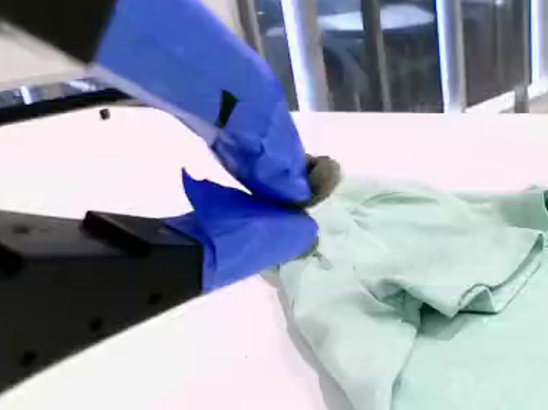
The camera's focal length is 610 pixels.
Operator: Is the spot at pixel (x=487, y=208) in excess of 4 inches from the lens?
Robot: Yes.
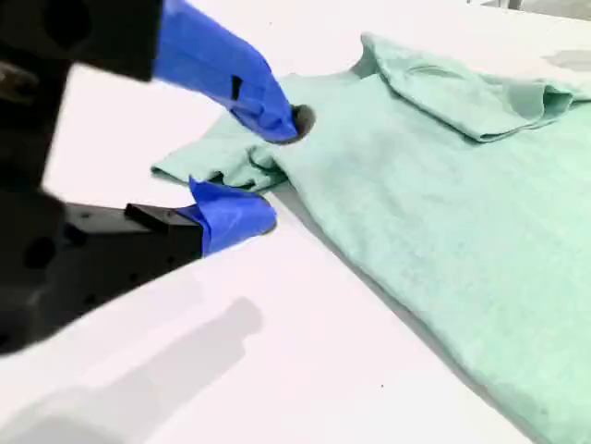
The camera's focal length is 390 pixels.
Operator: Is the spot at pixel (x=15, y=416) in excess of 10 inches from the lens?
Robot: No.
